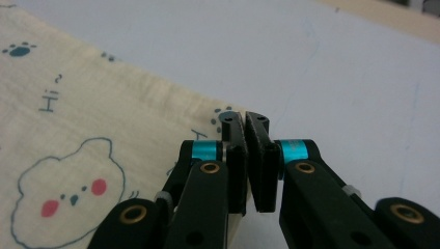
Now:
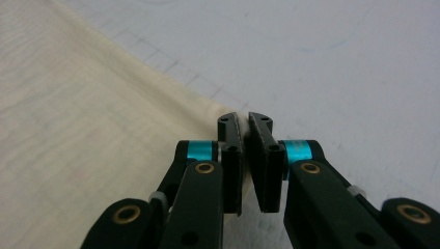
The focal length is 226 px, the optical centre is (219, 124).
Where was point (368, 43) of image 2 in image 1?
hidden
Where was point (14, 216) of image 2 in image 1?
out of view
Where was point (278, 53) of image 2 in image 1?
hidden
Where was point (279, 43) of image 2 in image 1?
hidden
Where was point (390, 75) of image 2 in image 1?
out of view
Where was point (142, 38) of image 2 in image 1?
out of view
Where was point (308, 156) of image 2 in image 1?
on the gripper
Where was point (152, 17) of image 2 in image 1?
out of view
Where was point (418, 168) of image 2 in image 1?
out of view
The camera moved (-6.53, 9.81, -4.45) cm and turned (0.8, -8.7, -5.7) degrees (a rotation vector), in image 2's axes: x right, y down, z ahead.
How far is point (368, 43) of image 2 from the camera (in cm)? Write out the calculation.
In image 1: hidden, so can't triangulate
Depth ≈ 15.7 cm
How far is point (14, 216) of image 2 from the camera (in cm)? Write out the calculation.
In image 1: out of view, so can't triangulate
Depth ≈ 10.6 cm
